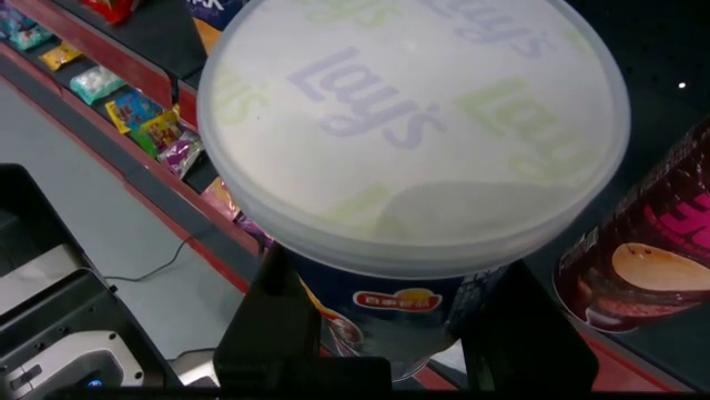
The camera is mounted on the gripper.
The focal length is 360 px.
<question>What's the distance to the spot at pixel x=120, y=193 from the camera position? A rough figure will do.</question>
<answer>Approximately 1.39 metres</answer>
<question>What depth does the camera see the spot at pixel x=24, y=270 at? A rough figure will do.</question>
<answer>Approximately 0.44 metres</answer>
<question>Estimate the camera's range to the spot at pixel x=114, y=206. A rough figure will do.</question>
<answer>Approximately 1.37 metres</answer>
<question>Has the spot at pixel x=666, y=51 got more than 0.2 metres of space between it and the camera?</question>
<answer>Yes</answer>
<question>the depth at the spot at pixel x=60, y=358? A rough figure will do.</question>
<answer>Approximately 0.39 metres</answer>
